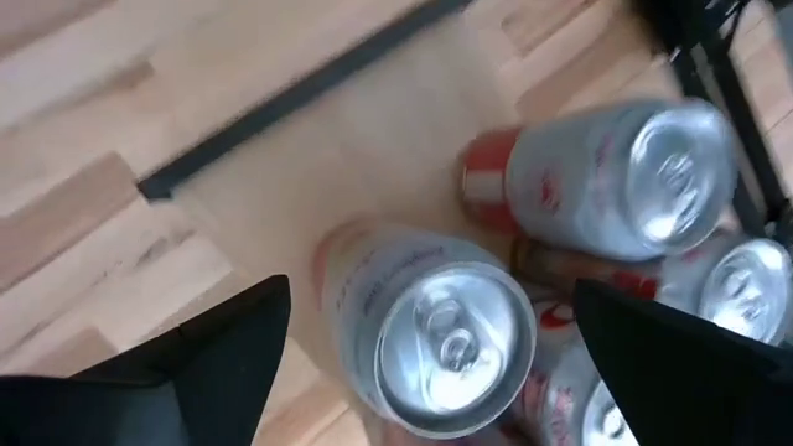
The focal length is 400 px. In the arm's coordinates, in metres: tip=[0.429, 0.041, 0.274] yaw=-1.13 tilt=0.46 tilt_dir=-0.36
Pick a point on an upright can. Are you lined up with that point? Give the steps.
Upright can: at (441, 333)
Where the gripper would land: (428, 284)
Offset right in the image ~ 0.004 m
Offset up in the image ~ -0.015 m
Image right, in the arm's axes = (cos(yaw), sin(yaw)) = (cos(-1.13), sin(-1.13)) = (0.427, -0.904)
Image up, in the arm's axes = (-sin(yaw), cos(yaw)) = (0.904, 0.427)
Move = offset right * image right + offset up * image up = 0.004 * (0.427, -0.904) + (-0.015) * (0.904, 0.427) = (-0.012, -0.010) m
Target = tip + move = (0.429, 0.041) + (-0.012, -0.010) = (0.417, 0.031) m
Length of the move = sqrt((-0.012)**2 + (-0.010)**2) = 0.016 m
Lined up (within 0.02 m)? 0.016 < 0.02, so yes
